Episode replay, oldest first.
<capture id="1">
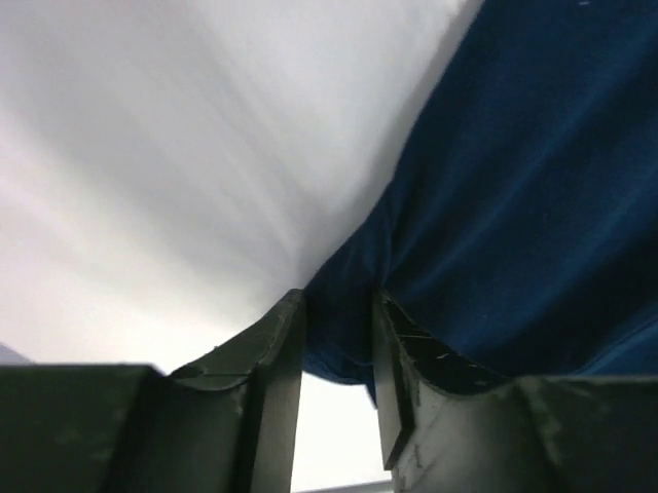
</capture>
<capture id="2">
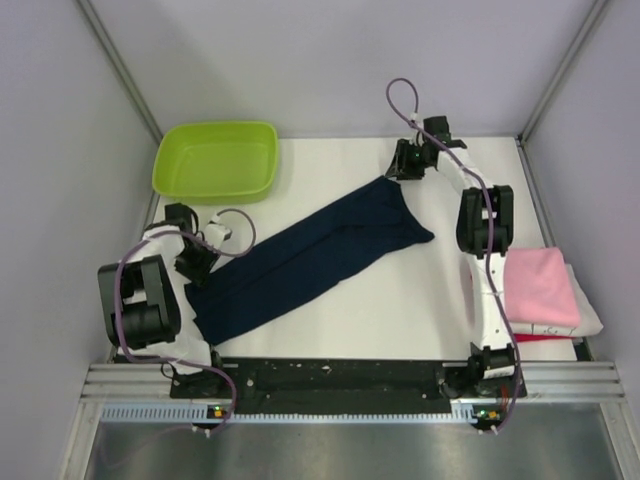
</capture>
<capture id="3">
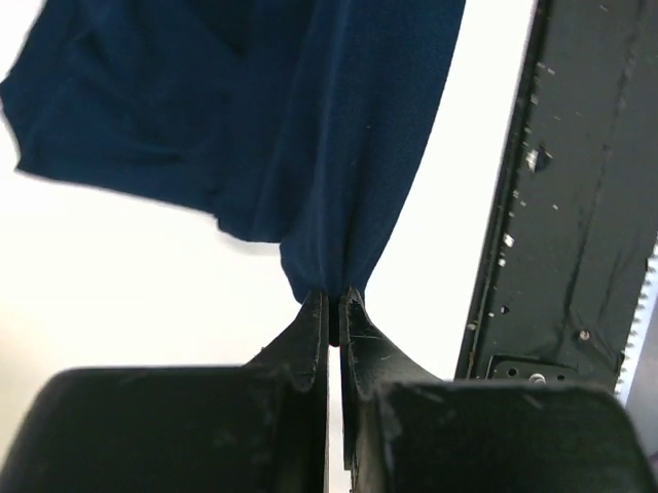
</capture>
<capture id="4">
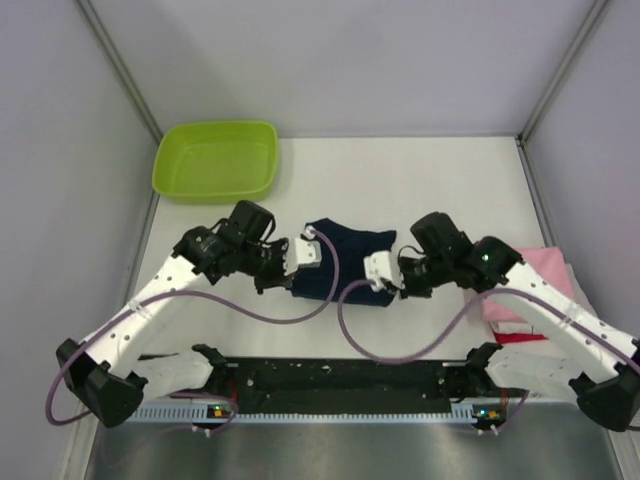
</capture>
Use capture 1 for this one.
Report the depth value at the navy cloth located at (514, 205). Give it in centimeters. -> 12.4 cm
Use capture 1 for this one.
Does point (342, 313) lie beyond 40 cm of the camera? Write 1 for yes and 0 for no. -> 0
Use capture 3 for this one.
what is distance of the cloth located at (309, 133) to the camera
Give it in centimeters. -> 28.9 cm
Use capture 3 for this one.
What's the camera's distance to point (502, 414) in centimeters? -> 3.2 cm
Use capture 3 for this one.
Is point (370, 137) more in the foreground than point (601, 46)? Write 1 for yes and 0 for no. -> 1
